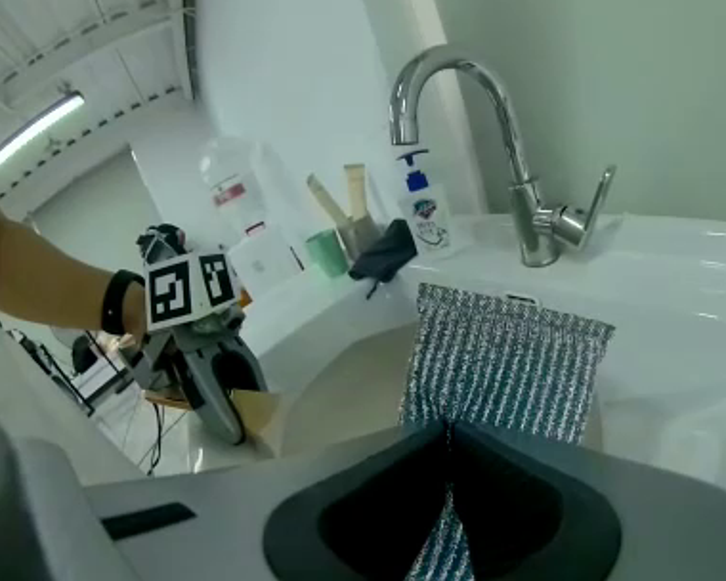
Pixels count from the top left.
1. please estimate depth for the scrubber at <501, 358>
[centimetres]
About 10.6 cm.
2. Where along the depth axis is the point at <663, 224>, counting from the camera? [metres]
The camera is 0.193 m from the point at <663, 224>.
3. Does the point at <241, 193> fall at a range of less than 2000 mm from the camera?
Yes
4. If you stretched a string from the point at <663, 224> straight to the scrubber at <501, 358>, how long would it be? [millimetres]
approx 289 mm
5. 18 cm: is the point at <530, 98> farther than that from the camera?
Yes
